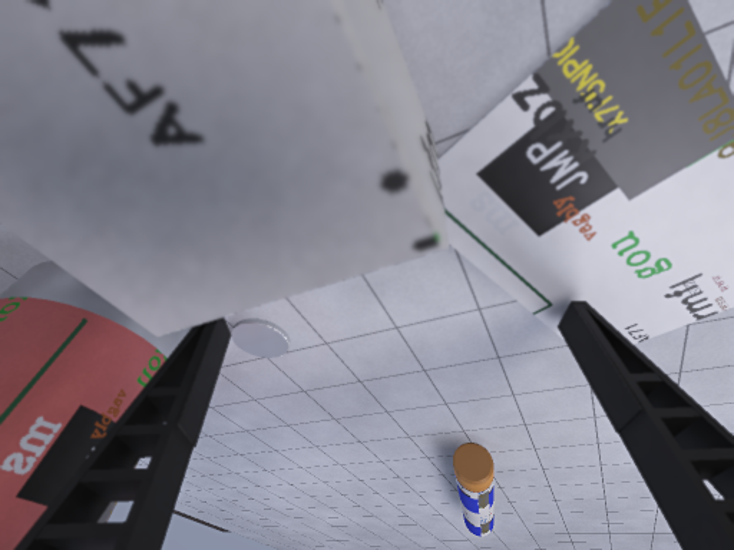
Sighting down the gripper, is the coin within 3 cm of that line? no
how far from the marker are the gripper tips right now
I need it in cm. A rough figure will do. The distance separating the marker from the fingertips is 11 cm.
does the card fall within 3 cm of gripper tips no
